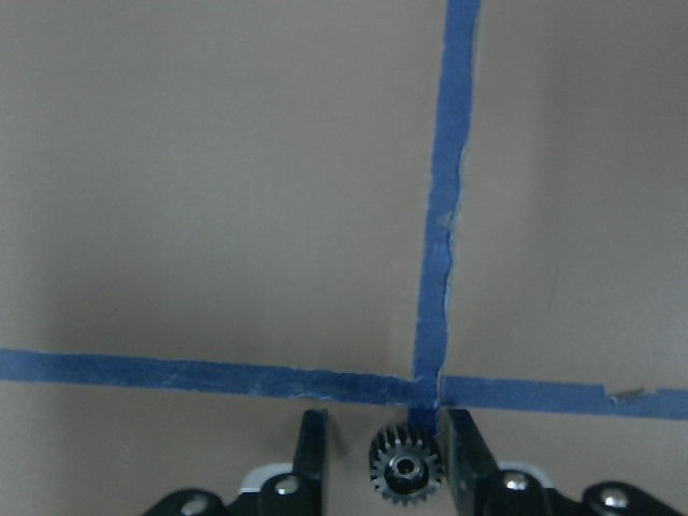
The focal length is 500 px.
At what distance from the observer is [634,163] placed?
145 mm

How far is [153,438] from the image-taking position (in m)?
0.16

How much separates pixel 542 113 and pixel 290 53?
74 mm

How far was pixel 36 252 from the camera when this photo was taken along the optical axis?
0.15 metres

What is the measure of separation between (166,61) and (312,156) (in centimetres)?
4.9

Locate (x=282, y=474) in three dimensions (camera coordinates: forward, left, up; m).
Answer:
(0.114, 0.015, -0.049)

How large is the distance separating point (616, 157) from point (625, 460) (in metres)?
0.10

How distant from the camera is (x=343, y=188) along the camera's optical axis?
0.481 feet

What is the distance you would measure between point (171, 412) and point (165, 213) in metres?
0.06

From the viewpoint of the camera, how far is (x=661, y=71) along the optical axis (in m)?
0.14

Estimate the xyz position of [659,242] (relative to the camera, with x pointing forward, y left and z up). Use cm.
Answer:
(14.8, -9.3, 0.5)

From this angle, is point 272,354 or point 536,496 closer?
point 536,496

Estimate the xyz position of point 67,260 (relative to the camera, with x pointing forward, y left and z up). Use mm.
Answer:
(150, 84, 0)

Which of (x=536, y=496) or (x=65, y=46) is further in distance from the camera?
(x=65, y=46)

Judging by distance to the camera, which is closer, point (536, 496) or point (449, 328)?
point (536, 496)

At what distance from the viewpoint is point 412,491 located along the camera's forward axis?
6.00 inches

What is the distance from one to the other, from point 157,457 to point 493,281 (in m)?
0.12

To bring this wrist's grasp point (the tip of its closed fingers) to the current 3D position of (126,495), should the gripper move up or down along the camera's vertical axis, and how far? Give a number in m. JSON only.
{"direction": "down", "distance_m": 0.019}

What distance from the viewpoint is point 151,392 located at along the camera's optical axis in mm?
156

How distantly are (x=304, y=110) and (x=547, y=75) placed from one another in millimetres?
70

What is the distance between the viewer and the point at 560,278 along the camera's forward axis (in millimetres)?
150

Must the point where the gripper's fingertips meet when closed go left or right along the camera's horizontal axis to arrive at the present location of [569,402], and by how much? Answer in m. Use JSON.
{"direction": "right", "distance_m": 0.057}

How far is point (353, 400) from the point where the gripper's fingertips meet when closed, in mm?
18

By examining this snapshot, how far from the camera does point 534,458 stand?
0.16 meters

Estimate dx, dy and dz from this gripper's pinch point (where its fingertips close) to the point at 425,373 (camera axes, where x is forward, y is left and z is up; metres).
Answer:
(-0.006, -0.012, 0.022)
